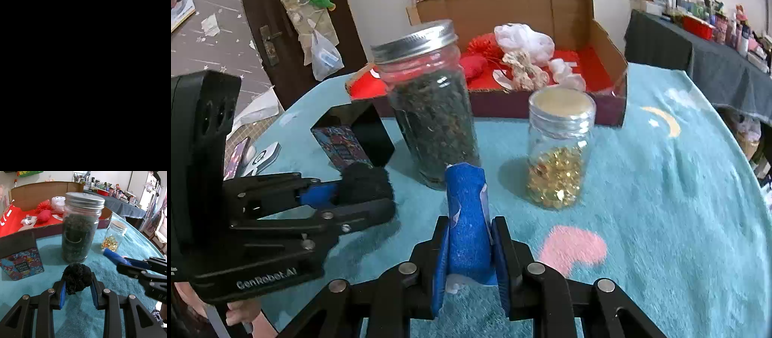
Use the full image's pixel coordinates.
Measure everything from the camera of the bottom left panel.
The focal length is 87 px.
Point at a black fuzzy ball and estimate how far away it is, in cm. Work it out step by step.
Position in the image: (77, 278)
Edge pixels: (72, 263), (82, 290)
Span in the image = √((82 - 72)² + (290 - 263)²) = 29 px
Real span ≈ 3.6 cm
Depth = focal length × real span / span in the image = 87 × 3.6 / 29 = 10.8 cm
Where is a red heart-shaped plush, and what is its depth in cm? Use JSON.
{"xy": [44, 215], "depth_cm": 24.4}
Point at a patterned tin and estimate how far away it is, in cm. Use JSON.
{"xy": [20, 263], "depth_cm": 10.8}
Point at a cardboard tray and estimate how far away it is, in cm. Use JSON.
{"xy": [48, 231], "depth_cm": 20.5}
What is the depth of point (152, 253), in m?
0.25
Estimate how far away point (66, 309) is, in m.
0.11
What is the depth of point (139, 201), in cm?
120.7
